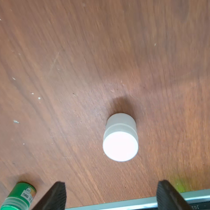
### How much should the hand move in the plane at right angles to the fingers to point right at the white can seen at (120, 141) in inches?
The move is 0.2 in to the right and 0.2 in up.

### Along the direction of approach, how far does the white can seen at (120, 141) lie ahead of the tips in inches?
Still 1.6 in.

